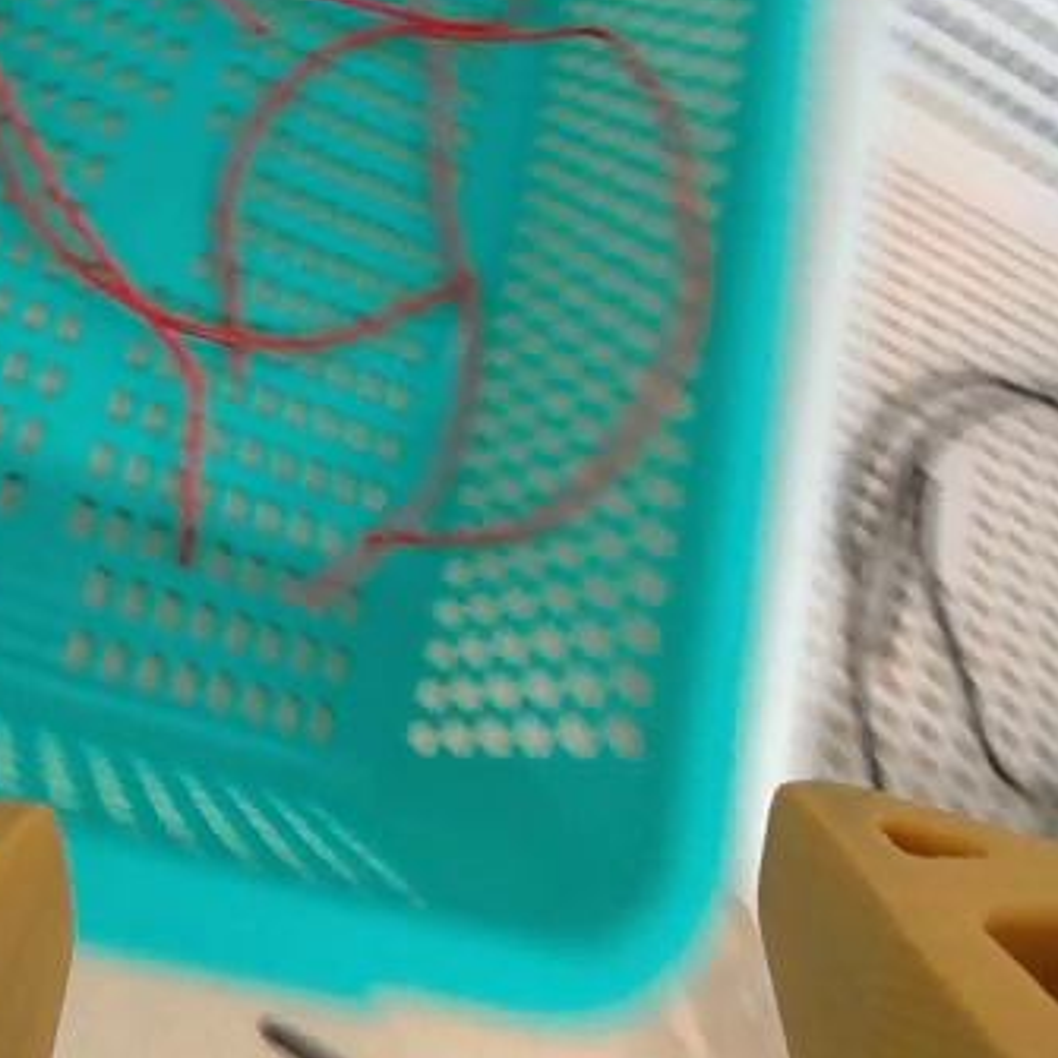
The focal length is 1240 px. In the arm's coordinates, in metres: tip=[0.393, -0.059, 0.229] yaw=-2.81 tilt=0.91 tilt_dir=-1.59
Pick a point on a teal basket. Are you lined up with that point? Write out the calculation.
Teal basket: pixel (251, 907)
Where the gripper would land if it went straight down: (116, 863)
Offset right in the image ≈ 0.021 m
Offset up in the image ≈ -0.006 m
Image right, in the arm's axes = (cos(yaw), sin(yaw)) = (cos(-2.81), sin(-2.81)) = (-0.946, -0.326)
Image up, in the arm's axes = (-sin(yaw), cos(yaw)) = (0.326, -0.946)
Move = offset right × image right + offset up × image up = 0.021 × (-0.946, -0.326) + (-0.006) × (0.326, -0.946) = (-0.022, -0.001) m
Target = tip + move = (0.393, -0.059) + (-0.022, -0.001) = (0.371, -0.060) m
Length of the move = √((-0.022)² + (-0.001)²) = 0.022 m
Lined up (within 0.02 m)? 0.022 ≥ 0.02, so no
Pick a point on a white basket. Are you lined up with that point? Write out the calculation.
White basket: pixel (1040, 58)
Where the gripper would land if it went straight down: (116, 863)
Offset right in the image ≈ 0.304 m
Offset up in the image ≈ 0.265 m
Image right, in the arm's axes = (cos(yaw), sin(yaw)) = (cos(-2.81), sin(-2.81)) = (-0.946, -0.326)
Image up, in the arm's axes = (-sin(yaw), cos(yaw)) = (0.326, -0.946)
Move = offset right × image right + offset up × image up = 0.304 × (-0.946, -0.326) + 0.265 × (0.326, -0.946) = (-0.201, -0.350) m
Target = tip + move = (0.393, -0.059) + (-0.201, -0.350) = (0.192, -0.409) m
Length of the move = √((-0.201)² + (-0.350)²) = 0.404 m
Lined up (within 0.02 m)? 0.404 ≥ 0.02, so no
